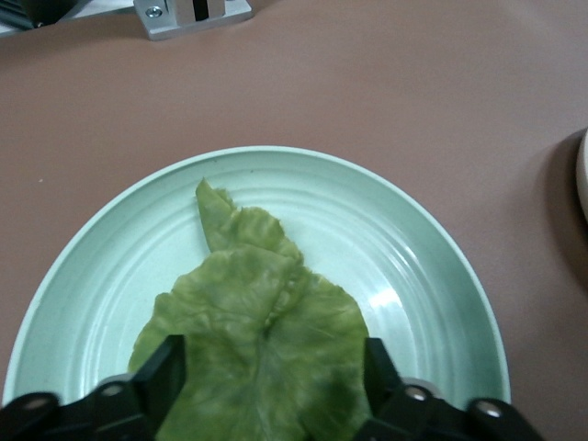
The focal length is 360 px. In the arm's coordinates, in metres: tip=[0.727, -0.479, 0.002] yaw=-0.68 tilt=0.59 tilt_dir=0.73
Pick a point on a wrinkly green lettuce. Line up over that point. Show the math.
Wrinkly green lettuce: at (257, 312)
Spot straight below the gripper: (274, 359)
Error right in the picture ≈ -0.008 m
Error up in the picture ≈ 0.017 m
Picture right, in the arm's axes = (cos(yaw), sin(yaw)) = (cos(-0.68), sin(-0.68)) = (0.778, -0.629)
Picture up, in the arm's axes = (-sin(yaw), cos(yaw)) = (0.629, 0.778)
Move = error right · picture right + error up · picture up = -0.008 · (0.778, -0.629) + 0.017 · (0.629, 0.778) = (0.004, 0.018) m
Goal = tip + move = (0.727, -0.479) + (0.004, 0.018) = (0.731, -0.461) m
Length of the move = √(0.004² + 0.018²) = 0.018 m
Already lined up (within 0.02 m)? 0.018 < 0.02, so yes
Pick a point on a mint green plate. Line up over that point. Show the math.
Mint green plate: at (404, 266)
Spot straight below the gripper: (274, 359)
Error right in the picture ≈ 0.063 m
Error up in the picture ≈ 0.042 m
Picture right, in the arm's axes = (cos(yaw), sin(yaw)) = (cos(-0.68), sin(-0.68)) = (0.778, -0.629)
Picture up, in the arm's axes = (-sin(yaw), cos(yaw)) = (0.629, 0.778)
Move = error right · picture right + error up · picture up = 0.063 · (0.778, -0.629) + 0.042 · (0.629, 0.778) = (0.075, -0.007) m
Goal = tip + move = (0.727, -0.479) + (0.075, -0.007) = (0.802, -0.486) m
Length of the move = √(0.075² + (-0.007)²) = 0.075 m
Already lined up (within 0.02 m)? 0.075 ≥ 0.02, so no
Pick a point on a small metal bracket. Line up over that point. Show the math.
Small metal bracket: at (191, 16)
Spot straight below the gripper: (274, 359)
Error right in the picture ≈ -0.066 m
Error up in the picture ≈ 0.232 m
Picture right, in the arm's axes = (cos(yaw), sin(yaw)) = (cos(-0.68), sin(-0.68)) = (0.778, -0.629)
Picture up, in the arm's axes = (-sin(yaw), cos(yaw)) = (0.629, 0.778)
Move = error right · picture right + error up · picture up = -0.066 · (0.778, -0.629) + 0.232 · (0.629, 0.778) = (0.095, 0.222) m
Goal = tip + move = (0.727, -0.479) + (0.095, 0.222) = (0.822, -0.257) m
Length of the move = √(0.095² + 0.222²) = 0.241 m
Already lined up (within 0.02 m)? 0.241 ≥ 0.02, so no
